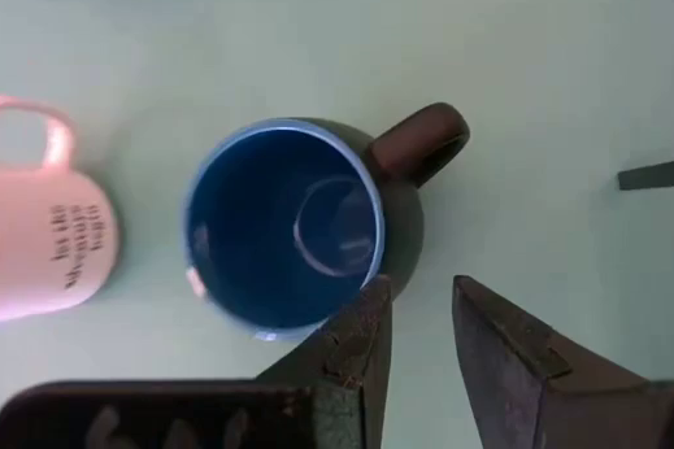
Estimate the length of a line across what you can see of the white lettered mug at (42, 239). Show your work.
True size ≈ 12.8 cm
Edge pixels: (42, 105), (42, 313)
Size in the image = 313 − 105 = 208 px
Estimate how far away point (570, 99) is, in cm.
24.3
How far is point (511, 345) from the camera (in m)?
0.069
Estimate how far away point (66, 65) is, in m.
0.301
